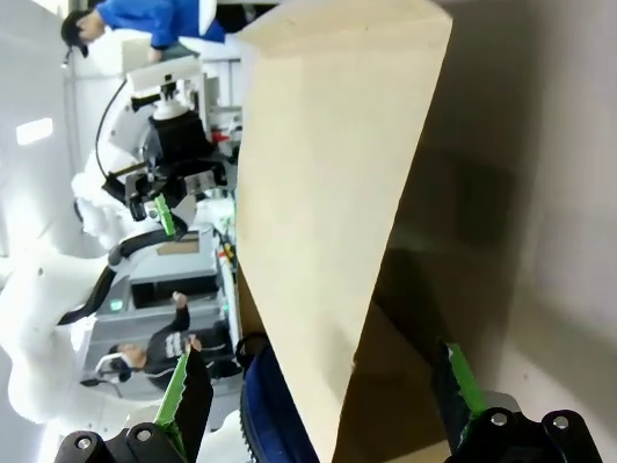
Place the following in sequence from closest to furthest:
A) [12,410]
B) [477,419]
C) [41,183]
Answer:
[477,419]
[12,410]
[41,183]

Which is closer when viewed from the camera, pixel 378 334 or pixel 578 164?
pixel 578 164

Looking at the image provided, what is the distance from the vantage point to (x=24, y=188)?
128.49 inches

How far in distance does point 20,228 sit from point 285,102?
376.2 centimetres

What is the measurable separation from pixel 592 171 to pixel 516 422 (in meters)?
0.09

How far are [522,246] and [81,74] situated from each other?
6.17 metres

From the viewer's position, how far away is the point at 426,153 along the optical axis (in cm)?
22.7

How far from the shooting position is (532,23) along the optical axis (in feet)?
0.44

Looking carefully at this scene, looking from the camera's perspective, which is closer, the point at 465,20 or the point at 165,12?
the point at 465,20

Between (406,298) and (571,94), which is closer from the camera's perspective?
(571,94)

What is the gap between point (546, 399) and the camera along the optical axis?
14.9 centimetres

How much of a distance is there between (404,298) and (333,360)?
12.6cm

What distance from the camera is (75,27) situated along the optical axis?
5.435 feet

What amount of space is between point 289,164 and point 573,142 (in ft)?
0.46

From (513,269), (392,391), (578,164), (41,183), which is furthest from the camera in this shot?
(41,183)

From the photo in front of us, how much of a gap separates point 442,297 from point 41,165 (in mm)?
4563

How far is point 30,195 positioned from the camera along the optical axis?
3.38m

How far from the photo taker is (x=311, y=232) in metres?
0.19

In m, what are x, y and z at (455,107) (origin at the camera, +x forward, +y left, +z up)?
(0.194, -0.072, 0.061)

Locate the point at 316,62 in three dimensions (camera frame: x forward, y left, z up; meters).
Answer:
(0.191, -0.003, 0.081)

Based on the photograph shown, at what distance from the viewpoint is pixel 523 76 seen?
14.6 centimetres

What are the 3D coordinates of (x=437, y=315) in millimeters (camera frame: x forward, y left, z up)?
(234, -75, -48)

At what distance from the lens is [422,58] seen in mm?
114
